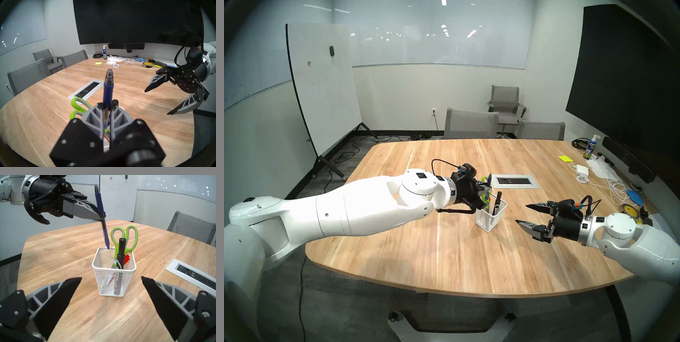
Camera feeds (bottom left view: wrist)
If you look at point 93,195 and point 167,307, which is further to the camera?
point 93,195

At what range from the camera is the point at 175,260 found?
1.397ft

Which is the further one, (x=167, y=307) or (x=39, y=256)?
(x=39, y=256)

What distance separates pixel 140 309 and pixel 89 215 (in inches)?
9.92

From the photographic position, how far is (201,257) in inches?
18.00

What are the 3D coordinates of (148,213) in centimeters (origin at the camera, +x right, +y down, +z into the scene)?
(112.1, -122.6, 252.5)

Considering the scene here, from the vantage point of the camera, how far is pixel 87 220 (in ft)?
7.04

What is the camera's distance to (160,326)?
0.667 ft

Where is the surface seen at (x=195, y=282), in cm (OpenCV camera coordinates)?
(31.9, 9.2, 30.9)

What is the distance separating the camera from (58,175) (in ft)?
0.51

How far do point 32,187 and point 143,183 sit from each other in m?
3.01

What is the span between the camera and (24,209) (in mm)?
1334

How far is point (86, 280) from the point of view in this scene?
12.62 inches

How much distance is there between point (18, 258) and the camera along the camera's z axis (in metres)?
1.60

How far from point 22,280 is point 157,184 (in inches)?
117.06

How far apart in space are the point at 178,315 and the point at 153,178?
3.04 metres

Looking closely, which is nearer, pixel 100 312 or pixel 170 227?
pixel 100 312

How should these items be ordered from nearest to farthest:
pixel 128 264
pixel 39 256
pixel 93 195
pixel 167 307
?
pixel 167 307 < pixel 128 264 < pixel 39 256 < pixel 93 195

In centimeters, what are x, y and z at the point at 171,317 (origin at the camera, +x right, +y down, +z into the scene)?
(4.5, 4.3, 6.1)

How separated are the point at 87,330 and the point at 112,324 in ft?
0.18

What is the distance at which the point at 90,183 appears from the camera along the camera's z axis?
5.927 feet

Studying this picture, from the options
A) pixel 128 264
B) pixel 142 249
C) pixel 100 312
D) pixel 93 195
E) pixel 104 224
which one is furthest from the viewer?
pixel 93 195

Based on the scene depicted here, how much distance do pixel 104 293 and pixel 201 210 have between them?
102.27 inches
